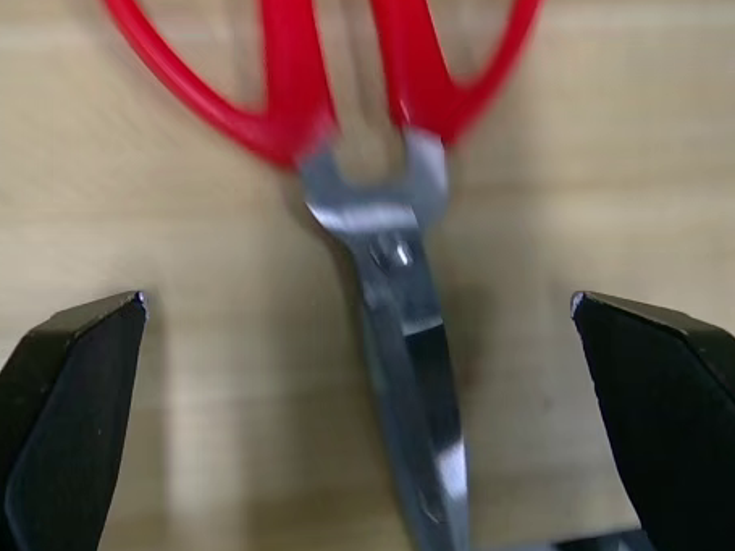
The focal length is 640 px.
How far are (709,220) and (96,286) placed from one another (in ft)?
0.40

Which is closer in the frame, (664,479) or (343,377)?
(664,479)

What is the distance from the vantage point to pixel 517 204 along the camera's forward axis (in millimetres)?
128

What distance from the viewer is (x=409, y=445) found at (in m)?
0.11

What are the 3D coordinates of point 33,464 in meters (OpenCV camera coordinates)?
(-0.033, 0.019, 0.061)

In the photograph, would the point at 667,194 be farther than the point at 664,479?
Yes

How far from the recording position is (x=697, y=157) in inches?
5.47

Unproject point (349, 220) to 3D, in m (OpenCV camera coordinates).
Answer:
(-0.003, -0.009, 0.110)

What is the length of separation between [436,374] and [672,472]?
0.04m

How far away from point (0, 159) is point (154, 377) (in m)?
0.05

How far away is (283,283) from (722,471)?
0.234 feet

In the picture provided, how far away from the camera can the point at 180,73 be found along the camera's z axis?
4.16 inches

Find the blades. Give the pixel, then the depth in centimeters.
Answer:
(417, 375), 10.8 centimeters

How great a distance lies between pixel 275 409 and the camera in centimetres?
11.1

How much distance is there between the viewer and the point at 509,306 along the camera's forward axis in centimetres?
12.3

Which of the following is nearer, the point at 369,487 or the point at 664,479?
the point at 664,479

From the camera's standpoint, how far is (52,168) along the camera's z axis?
10.9 centimetres

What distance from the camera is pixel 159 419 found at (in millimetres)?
107
